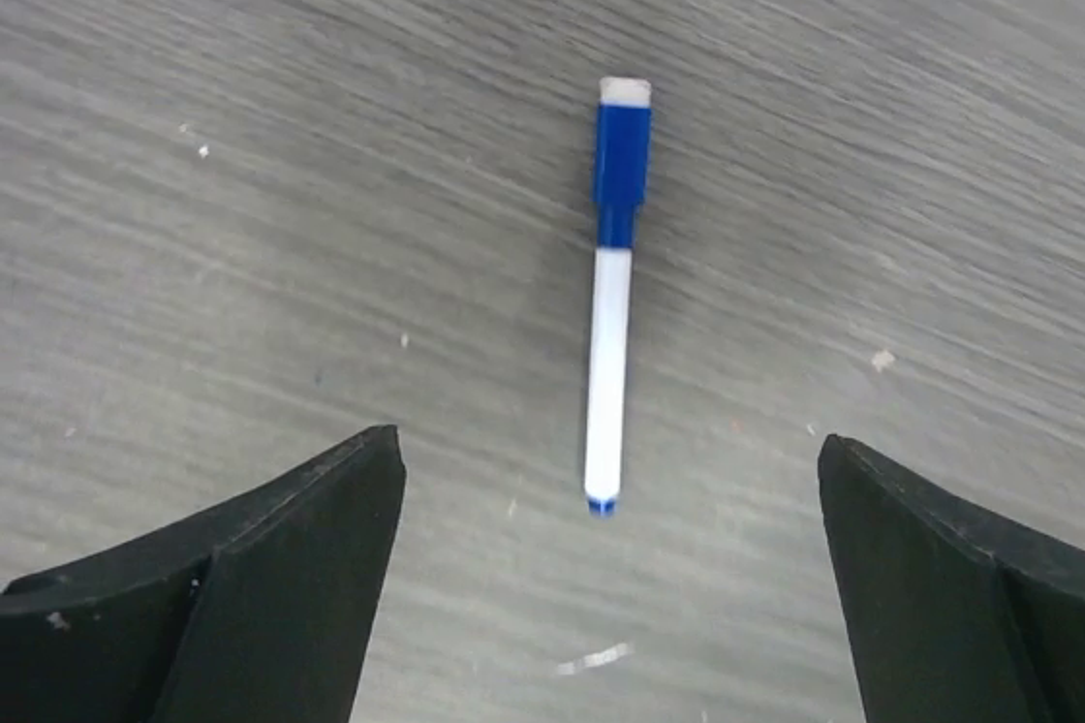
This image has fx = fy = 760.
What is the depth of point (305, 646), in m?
0.103
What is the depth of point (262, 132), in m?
0.181
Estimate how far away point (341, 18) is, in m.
0.176
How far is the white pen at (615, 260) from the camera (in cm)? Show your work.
Real size: about 11.2 cm
Edges: (600, 514), (626, 81)
Size in pixels = sqrt((626 - 600)^2 + (514 - 81)^2) = 434 px
Distance = focal length * real size / size in pixels = 760 * 11.2 / 434 = 19.6 cm
